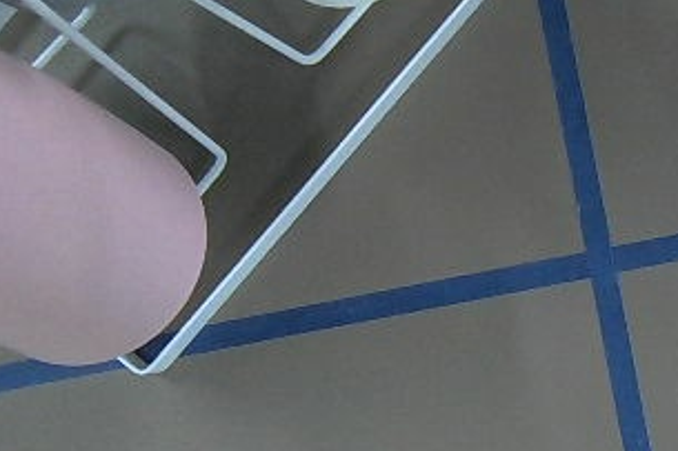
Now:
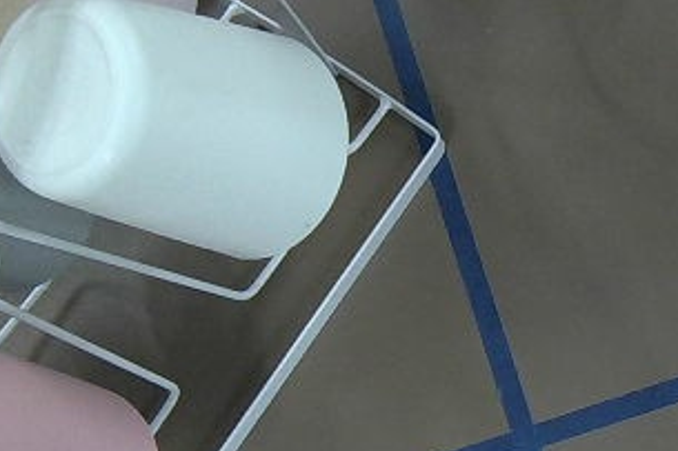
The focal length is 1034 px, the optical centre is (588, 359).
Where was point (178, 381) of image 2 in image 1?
[227, 146]
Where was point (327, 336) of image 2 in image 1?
[395, 120]
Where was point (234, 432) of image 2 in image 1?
[283, 212]
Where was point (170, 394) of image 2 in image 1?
[216, 159]
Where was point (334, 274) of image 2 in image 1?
[409, 50]
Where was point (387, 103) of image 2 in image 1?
out of view
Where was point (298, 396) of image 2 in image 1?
[357, 182]
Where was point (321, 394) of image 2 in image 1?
[381, 183]
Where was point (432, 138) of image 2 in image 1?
out of view
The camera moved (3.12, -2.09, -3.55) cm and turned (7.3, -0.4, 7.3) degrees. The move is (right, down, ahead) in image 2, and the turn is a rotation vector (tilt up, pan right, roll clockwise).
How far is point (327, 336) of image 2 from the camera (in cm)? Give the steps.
Match in image 1: (395, 120)
Lens distortion: small
With the camera's turn undone = (395, 120) rotated by (-7.3, 0.4, -7.3) degrees = (386, 281)
Shift in x = 386 - 327 = 59 px
Pixels from centre = 386 - 588 = -202 px
Depth = (focal length · move right - pixels from centre · move ahead) / shift = (1034 · 3.12 - (-202) · (-3.55)) / 59 = (3226.08 - 717.1) / 59 = 2508.98 / 59 = 42.5 cm
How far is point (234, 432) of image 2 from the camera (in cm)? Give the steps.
Match in image 1: (283, 212)
Lens distortion: small
With the camera's turn undone = (283, 212) rotated by (-7.3, 0.4, -7.3) degrees = (285, 383)
Shift in x = 285 - 234 = 51 px
Pixels from centre = 285 - 588 = -303 px
Depth = (focal length · move right - pixels from centre · move ahead) / shift = (1034 · 3.12 - (-303) · (-3.55)) / 51 = (3226.08 - 1075.65) / 51 = 2150.43 / 51 = 42.2 cm
